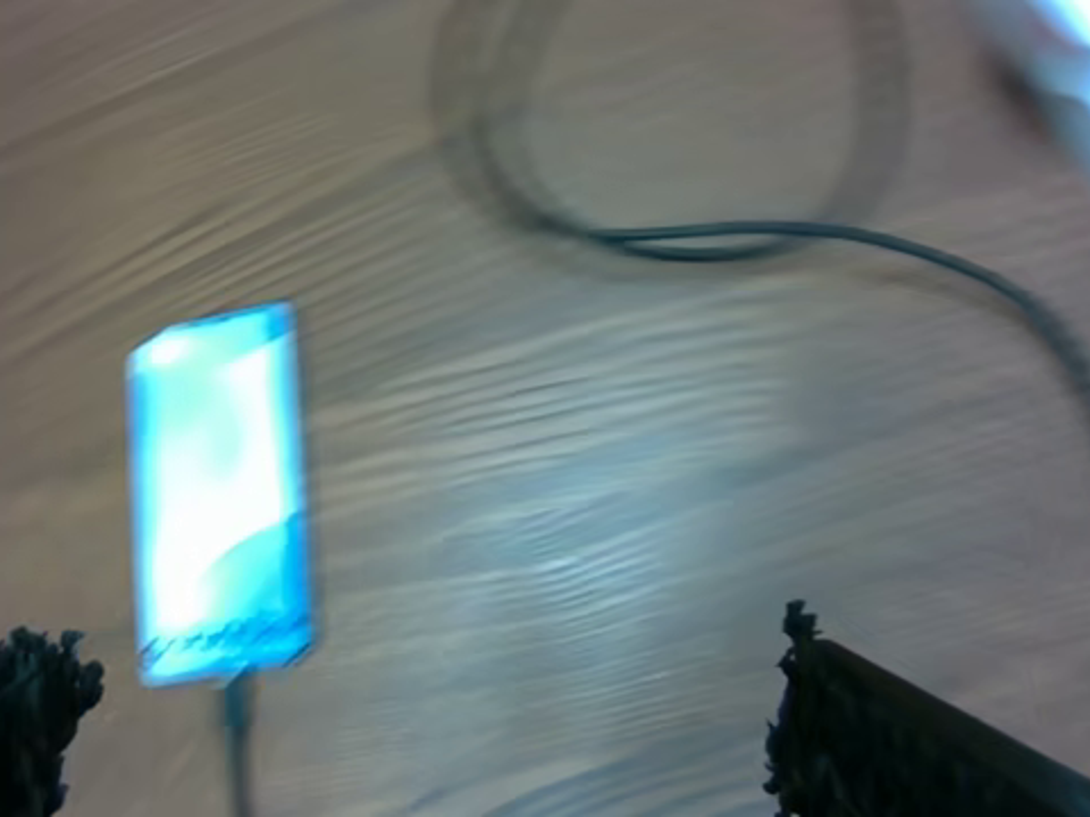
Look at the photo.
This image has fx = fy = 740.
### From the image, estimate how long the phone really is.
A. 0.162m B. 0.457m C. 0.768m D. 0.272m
A

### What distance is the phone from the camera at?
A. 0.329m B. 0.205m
A

